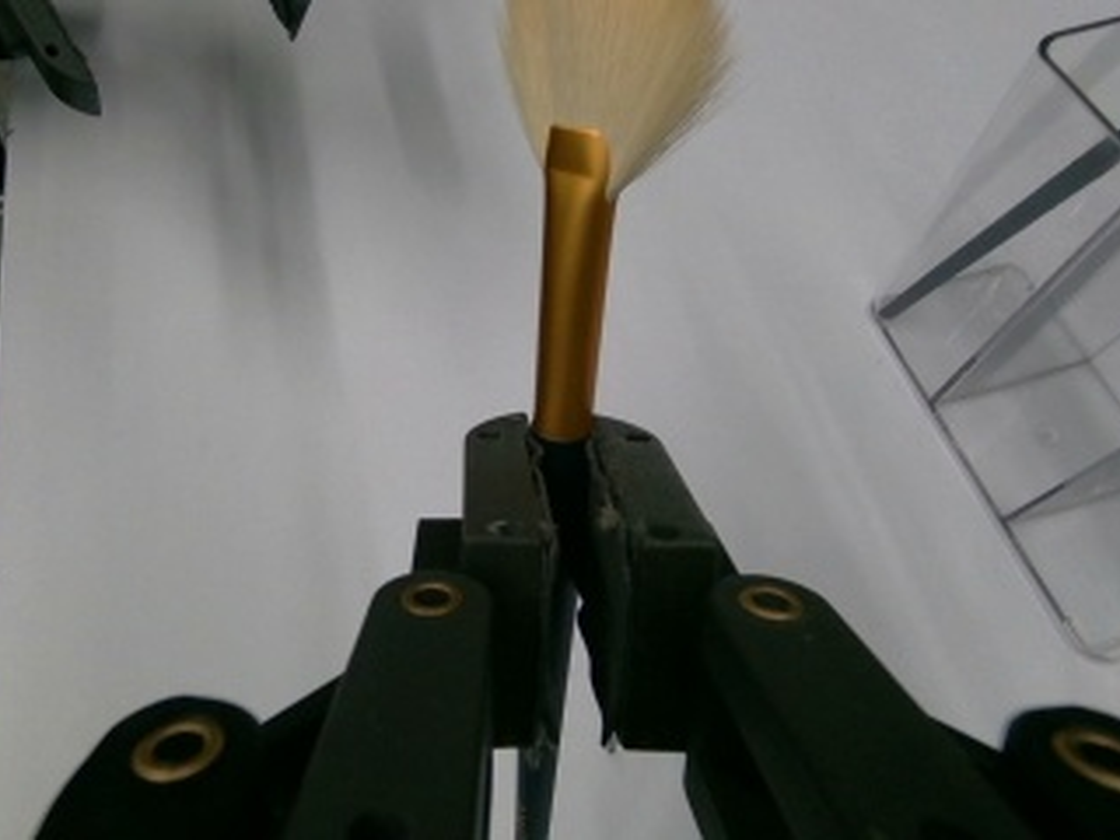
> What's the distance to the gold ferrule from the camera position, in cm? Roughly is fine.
about 8 centimeters
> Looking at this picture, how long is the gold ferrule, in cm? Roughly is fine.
about 4 centimeters
